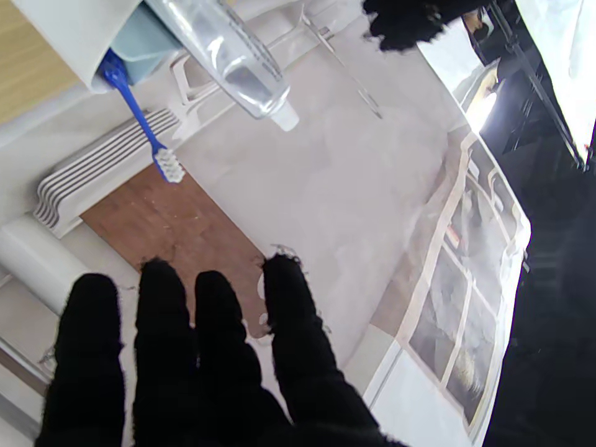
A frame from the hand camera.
Q: depth from camera for the tube at [228, 53]
[A] 0.08 m
[B] 0.22 m
[C] 0.04 m
[D] 0.13 m
A: B
Q: depth from camera for the cup at [72, 30]
[A] 0.10 m
[B] 0.40 m
[C] 0.26 m
[D] 0.16 m
A: D
Q: depth from camera for the surface at [220, 21]
[A] 0.06 m
[B] 0.11 m
[C] 0.38 m
[D] 0.21 m
A: D
Q: depth from camera for the surface at [338, 212]
[A] 0.40 m
[B] 0.23 m
[C] 0.71 m
A: C
Q: depth from camera for the surface at [478, 212]
[A] 0.56 m
[B] 1.70 m
[C] 0.98 m
[D] 0.32 m
A: C
Q: depth from camera for the surface at [572, 116]
[A] 0.94 m
[B] 1.34 m
A: B
